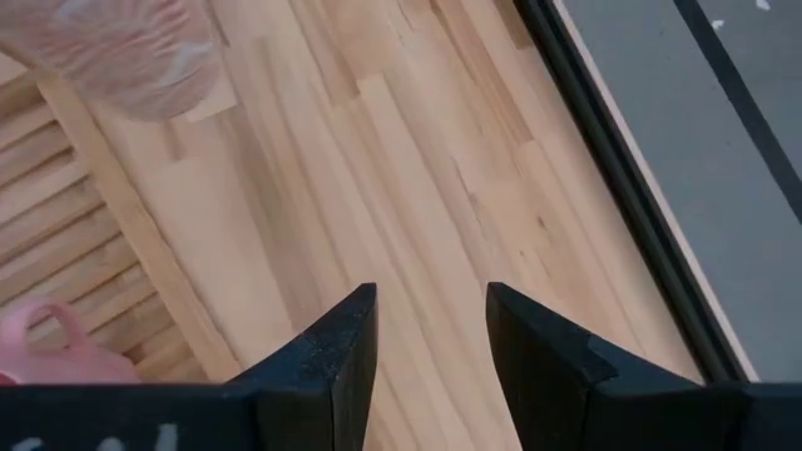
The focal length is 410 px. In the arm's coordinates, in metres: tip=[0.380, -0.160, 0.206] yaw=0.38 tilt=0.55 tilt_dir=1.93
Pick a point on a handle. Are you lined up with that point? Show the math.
Handle: pixel (20, 313)
Spot straight below the gripper: (409, 303)
Error right in the image ≈ -0.218 m
Error up in the image ≈ -0.009 m
Image right, in the arm's axes = (cos(yaw), sin(yaw)) = (cos(0.38), sin(0.38)) = (0.929, 0.371)
Image up, in the arm's axes = (-sin(yaw), cos(yaw)) = (-0.371, 0.929)
Move = error right * image right + error up * image up = -0.218 * (0.929, 0.371) + (-0.009) * (-0.371, 0.929) = (-0.199, -0.089) m
New position = tip + move = (0.380, -0.160) + (-0.199, -0.089) = (0.181, -0.249) m
Length of the move = sqrt((-0.199)^2 + (-0.089)^2) = 0.218 m
Lined up (within 0.02 m)? 0.218 >= 0.02, so no
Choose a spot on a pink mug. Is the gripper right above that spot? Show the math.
Pink mug: pixel (82, 363)
Spot straight below the gripper: (409, 303)
Error right in the image ≈ -0.204 m
Error up in the image ≈ -0.040 m
Image right, in the arm's axes = (cos(yaw), sin(yaw)) = (cos(0.38), sin(0.38)) = (0.929, 0.371)
Image up, in the arm's axes = (-sin(yaw), cos(yaw)) = (-0.371, 0.929)
Move = error right * image right + error up * image up = -0.204 * (0.929, 0.371) + (-0.040) * (-0.371, 0.929) = (-0.175, -0.113) m
New position = tip + move = (0.380, -0.160) + (-0.175, -0.113) = (0.205, -0.273) m
Length of the move = sqrt((-0.175)^2 + (-0.113)^2) = 0.208 m
Lined up (within 0.02 m)? 0.208 >= 0.02, so no
